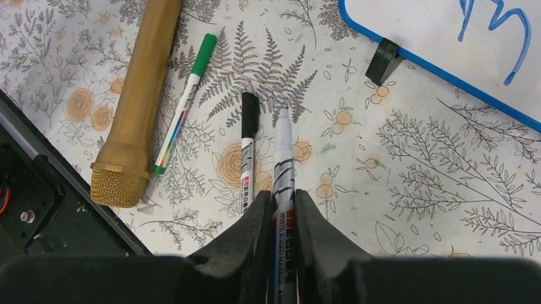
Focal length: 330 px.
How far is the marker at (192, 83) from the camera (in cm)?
31.2
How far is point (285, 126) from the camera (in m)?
0.165
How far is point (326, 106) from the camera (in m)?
0.276
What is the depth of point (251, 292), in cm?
6.6
